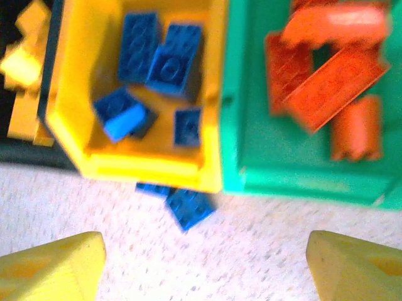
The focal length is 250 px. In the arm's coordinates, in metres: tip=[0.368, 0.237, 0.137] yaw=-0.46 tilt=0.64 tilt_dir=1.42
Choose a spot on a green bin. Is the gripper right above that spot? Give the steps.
Green bin: pixel (301, 182)
Where the gripper would land: (236, 212)
Error right in the picture ≈ 0.049 m
Error up in the picture ≈ 0.025 m
Picture right, in the arm's axes = (cos(yaw), sin(yaw)) = (cos(-0.46), sin(-0.46)) = (0.896, -0.444)
Picture up, in the arm's axes = (-sin(yaw), cos(yaw)) = (0.444, 0.896)
Move = error right · picture right + error up · picture up = 0.049 · (0.896, -0.444) + 0.025 · (0.444, 0.896) = (0.055, 0.001) m
Goal = tip + move = (0.368, 0.237) + (0.055, 0.001) = (0.423, 0.238) m
Distance to move = √(0.055² + 0.001²) = 0.055 m
Lined up (within 0.02 m)? 0.055 ≥ 0.02, so no
